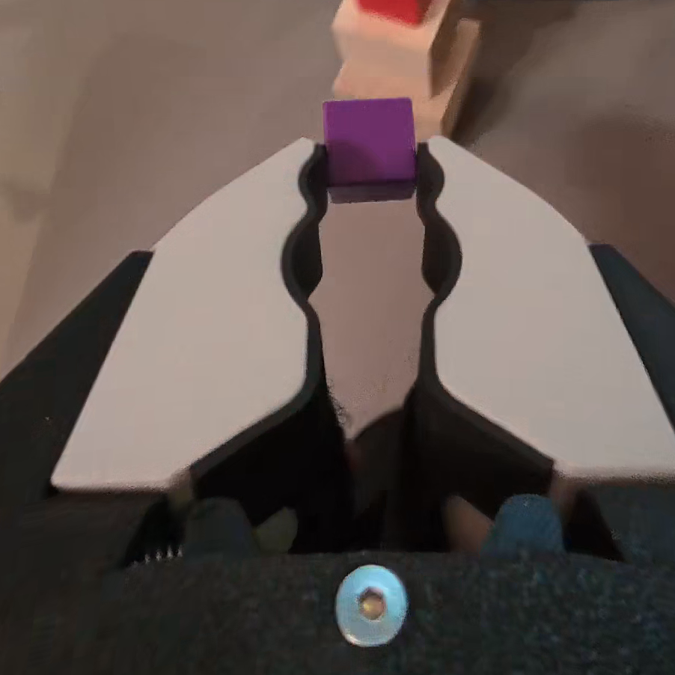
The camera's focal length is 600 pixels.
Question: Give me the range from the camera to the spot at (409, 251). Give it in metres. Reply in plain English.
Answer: Seen from the camera, the spot at (409, 251) lies at a depth of 0.285 metres.

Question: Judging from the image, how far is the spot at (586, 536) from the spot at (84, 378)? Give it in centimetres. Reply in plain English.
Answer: The direct distance between the spot at (586, 536) and the spot at (84, 378) works out to 6.1 centimetres.

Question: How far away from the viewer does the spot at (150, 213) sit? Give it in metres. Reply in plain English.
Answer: The z-distance from the camera to the spot at (150, 213) is 0.308 metres.

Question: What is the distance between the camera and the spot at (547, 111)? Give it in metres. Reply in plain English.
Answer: The z-distance from the camera to the spot at (547, 111) is 0.277 metres.

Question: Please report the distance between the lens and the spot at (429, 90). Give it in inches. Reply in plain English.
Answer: The spot at (429, 90) has a depth from the camera of 8.9 inches.

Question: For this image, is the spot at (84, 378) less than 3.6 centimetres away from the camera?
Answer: nope

